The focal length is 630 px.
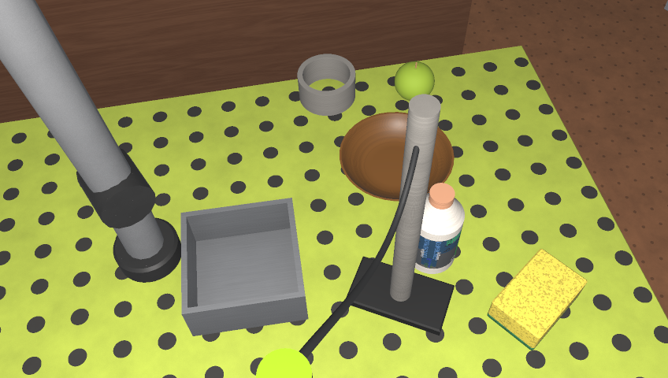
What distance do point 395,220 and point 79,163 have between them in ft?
1.12

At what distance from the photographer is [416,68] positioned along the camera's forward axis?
39.14 inches

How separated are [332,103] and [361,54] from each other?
0.45 m

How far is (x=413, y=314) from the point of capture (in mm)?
799

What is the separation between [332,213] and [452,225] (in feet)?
0.67

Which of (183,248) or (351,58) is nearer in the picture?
(183,248)

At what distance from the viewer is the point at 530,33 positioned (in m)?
2.13

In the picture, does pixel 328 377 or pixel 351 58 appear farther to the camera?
pixel 351 58

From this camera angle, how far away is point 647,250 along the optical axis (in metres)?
1.64

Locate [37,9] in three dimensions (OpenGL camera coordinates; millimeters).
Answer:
(-250, 152, -534)

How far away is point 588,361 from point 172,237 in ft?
1.81

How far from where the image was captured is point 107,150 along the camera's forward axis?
67.0 centimetres

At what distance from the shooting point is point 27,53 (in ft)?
1.77

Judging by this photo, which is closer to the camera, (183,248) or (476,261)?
(183,248)

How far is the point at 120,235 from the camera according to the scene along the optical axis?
0.79 metres

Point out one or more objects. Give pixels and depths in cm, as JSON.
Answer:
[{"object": "bin", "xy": [241, 268], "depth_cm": 85.8}, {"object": "sponge", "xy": [536, 298], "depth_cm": 77.9}, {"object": "bowl", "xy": [383, 155], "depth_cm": 96.5}, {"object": "bottle", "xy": [439, 230], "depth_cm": 76.7}]

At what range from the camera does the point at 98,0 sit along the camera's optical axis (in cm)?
118.3

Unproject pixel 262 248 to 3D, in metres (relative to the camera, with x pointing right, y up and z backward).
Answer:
(-0.098, -0.082, -0.875)
